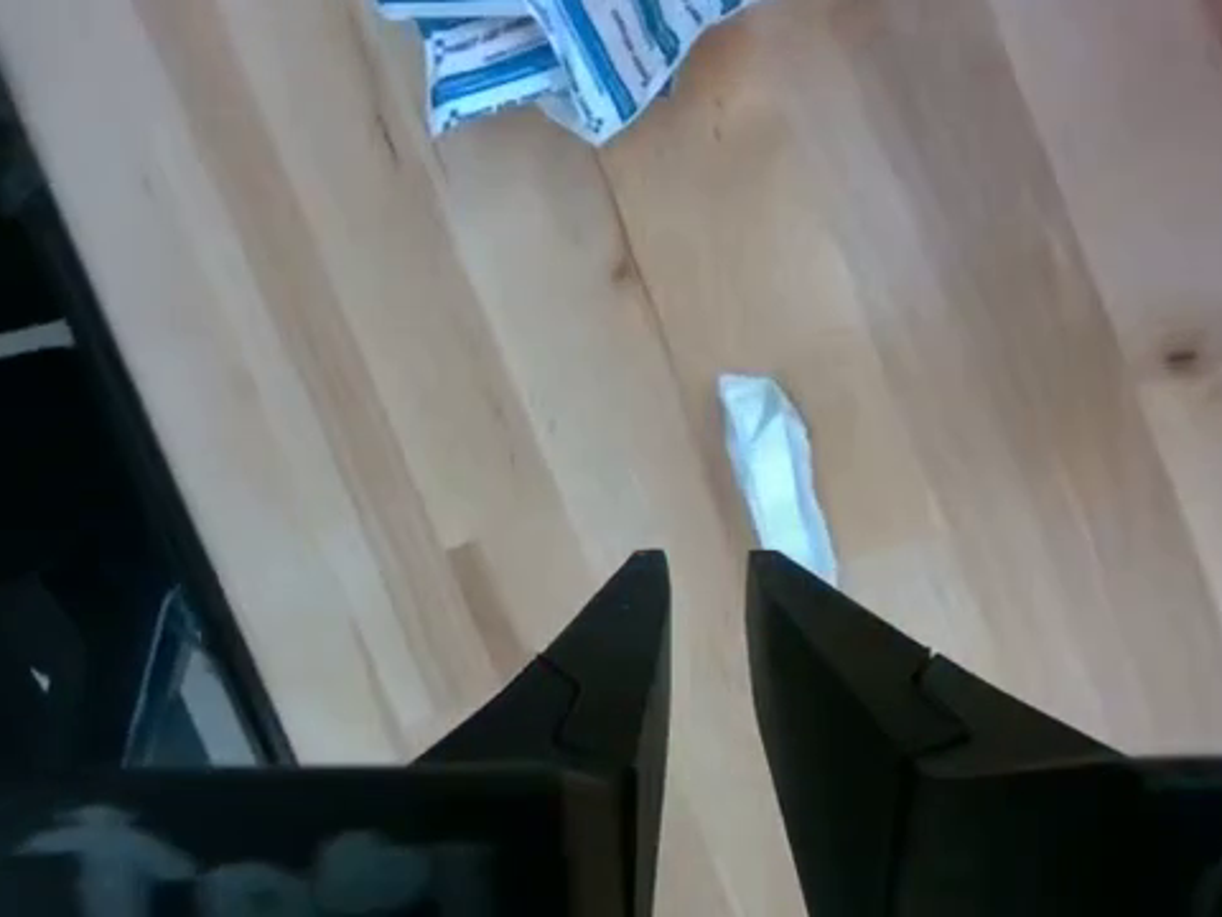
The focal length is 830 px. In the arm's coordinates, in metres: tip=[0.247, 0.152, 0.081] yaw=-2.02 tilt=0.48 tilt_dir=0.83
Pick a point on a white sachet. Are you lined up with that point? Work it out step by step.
White sachet: pixel (770, 454)
Going straight down, the gripper lands at: (872, 462)
Offset right in the image ~ -0.021 m
Offset up in the image ~ 0.001 m
Image right, in the arm's axes = (cos(yaw), sin(yaw)) = (cos(-2.02), sin(-2.02)) = (-0.434, -0.901)
Image up, in the arm's axes = (-sin(yaw), cos(yaw)) = (0.901, -0.434)
Move = offset right * image right + offset up * image up = -0.021 * (-0.434, -0.901) + 0.001 * (0.901, -0.434) = (0.010, 0.018) m
Target = tip + move = (0.247, 0.152) + (0.010, 0.018) = (0.257, 0.170) m
Distance to move = sqrt(0.010**2 + 0.018**2) = 0.021 m
Lined up (within 0.02 m)? 0.021 >= 0.02, so no
